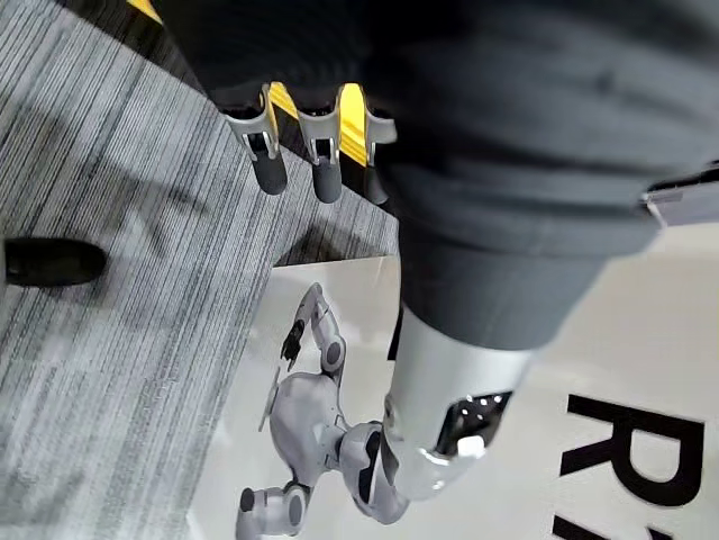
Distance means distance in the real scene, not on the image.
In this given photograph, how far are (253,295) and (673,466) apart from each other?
0.60 metres

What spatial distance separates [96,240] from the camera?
0.51 meters

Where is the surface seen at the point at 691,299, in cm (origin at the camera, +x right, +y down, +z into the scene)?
(18.4, 1.2, 19.4)

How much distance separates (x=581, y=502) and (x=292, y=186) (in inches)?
26.25

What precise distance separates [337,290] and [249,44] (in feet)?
1.30

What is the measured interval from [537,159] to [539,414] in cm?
23.3

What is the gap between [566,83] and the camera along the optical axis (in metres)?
0.04

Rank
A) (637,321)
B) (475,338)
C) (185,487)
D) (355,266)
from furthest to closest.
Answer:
(185,487), (355,266), (637,321), (475,338)

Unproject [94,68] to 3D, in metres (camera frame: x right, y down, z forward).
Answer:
(-0.429, -0.328, 0.522)

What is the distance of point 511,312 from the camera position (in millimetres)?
61

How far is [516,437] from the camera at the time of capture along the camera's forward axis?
0.776ft

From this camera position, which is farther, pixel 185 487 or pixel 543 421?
pixel 185 487

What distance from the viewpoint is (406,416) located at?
96 mm

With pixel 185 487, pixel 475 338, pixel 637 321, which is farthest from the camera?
pixel 185 487

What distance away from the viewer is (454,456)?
0.327 ft

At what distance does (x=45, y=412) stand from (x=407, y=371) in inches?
24.55

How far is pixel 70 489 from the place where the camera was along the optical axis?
47.8 cm

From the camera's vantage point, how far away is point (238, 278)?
628 millimetres

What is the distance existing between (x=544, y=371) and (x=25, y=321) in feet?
2.10

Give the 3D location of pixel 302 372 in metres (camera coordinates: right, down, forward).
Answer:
(-0.089, 0.122, 0.443)

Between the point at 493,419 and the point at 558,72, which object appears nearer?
the point at 558,72

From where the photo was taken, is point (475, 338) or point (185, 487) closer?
point (475, 338)

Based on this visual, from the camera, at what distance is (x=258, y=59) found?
66 millimetres
